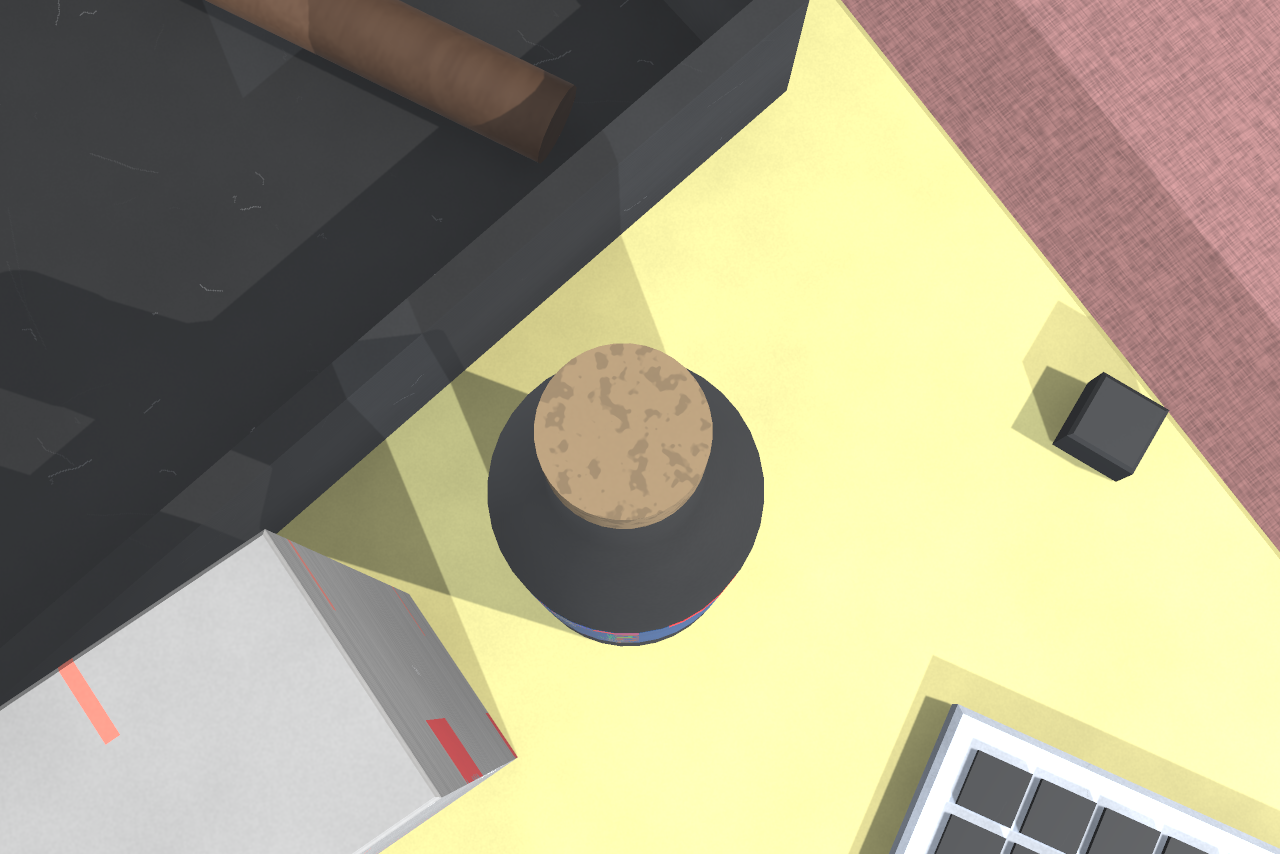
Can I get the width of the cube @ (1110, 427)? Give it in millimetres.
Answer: 23
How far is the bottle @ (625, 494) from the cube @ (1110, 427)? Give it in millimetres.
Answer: 253
